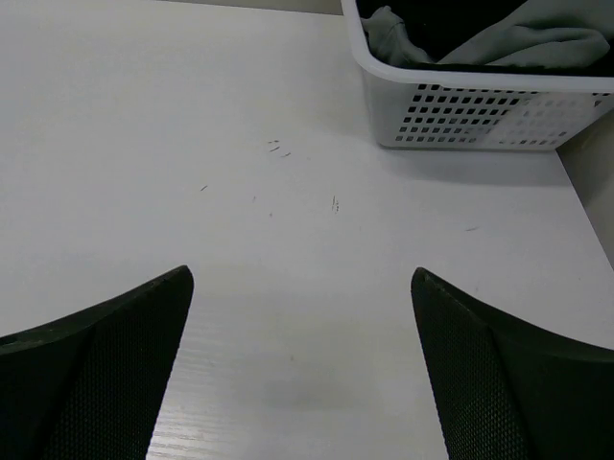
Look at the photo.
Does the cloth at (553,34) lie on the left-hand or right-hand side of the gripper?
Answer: right
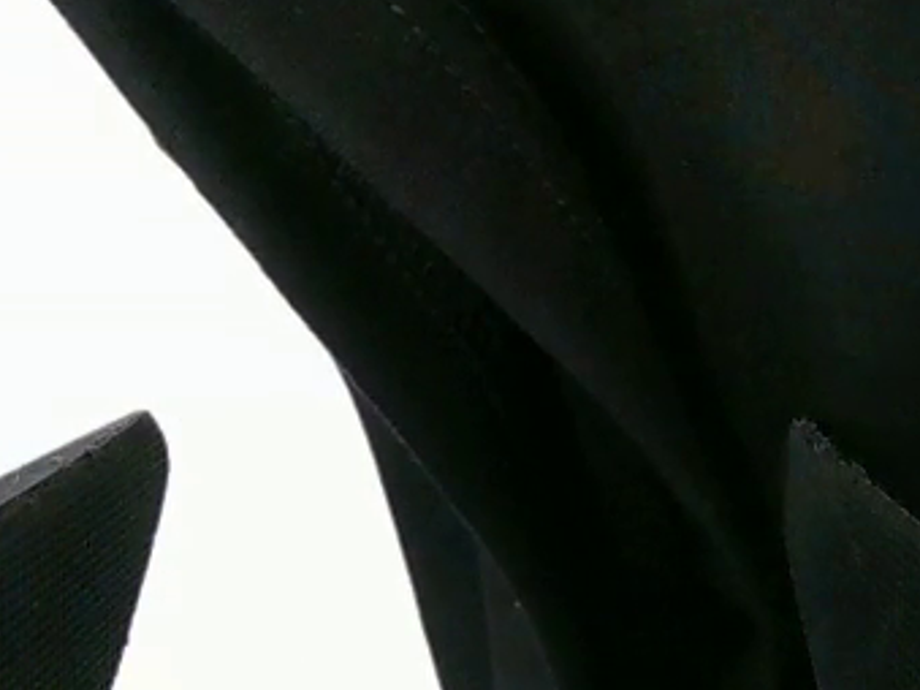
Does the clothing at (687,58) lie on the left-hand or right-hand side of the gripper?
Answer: right
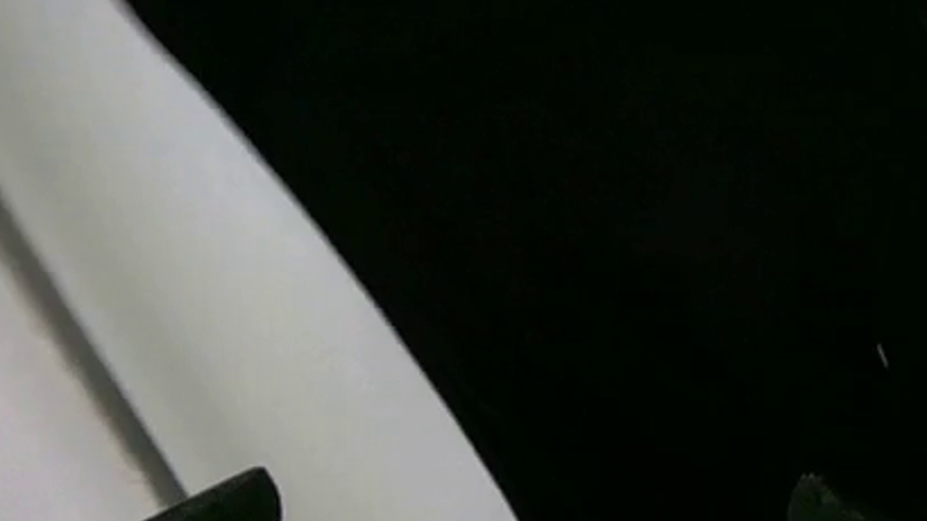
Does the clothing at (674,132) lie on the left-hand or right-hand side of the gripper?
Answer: right
